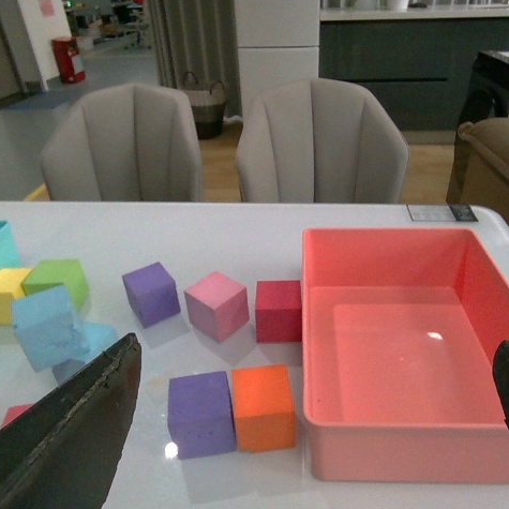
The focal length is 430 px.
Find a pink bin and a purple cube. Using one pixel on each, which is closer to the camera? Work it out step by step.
Pink bin: pixel (412, 310), depth ≈ 62.9 cm
Purple cube: pixel (199, 401), depth ≈ 42.8 cm
Comparison: 42.8 < 62.9
Closer: purple cube
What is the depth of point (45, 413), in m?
0.072
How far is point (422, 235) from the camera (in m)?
0.620
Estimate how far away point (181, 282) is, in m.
0.712
